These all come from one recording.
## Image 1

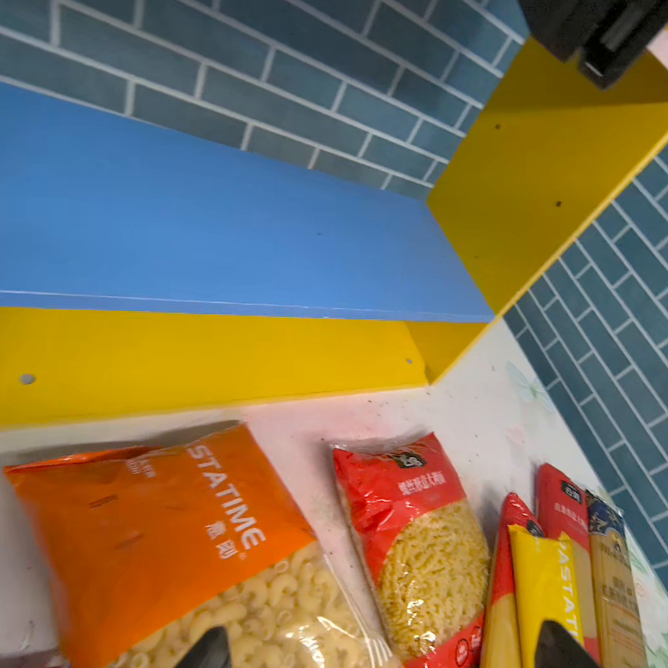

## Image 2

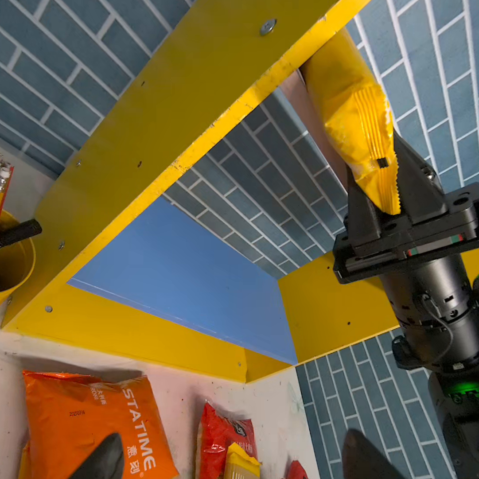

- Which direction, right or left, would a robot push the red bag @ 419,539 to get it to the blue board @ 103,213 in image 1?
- left
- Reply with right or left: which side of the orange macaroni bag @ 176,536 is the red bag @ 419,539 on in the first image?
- right
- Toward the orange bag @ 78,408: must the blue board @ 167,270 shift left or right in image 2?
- left
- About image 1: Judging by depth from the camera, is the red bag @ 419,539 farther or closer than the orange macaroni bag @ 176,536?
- farther
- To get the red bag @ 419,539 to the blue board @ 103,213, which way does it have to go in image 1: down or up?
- up
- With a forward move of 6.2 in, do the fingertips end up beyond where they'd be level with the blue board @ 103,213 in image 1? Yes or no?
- no
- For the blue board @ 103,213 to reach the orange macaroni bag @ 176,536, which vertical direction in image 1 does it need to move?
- down
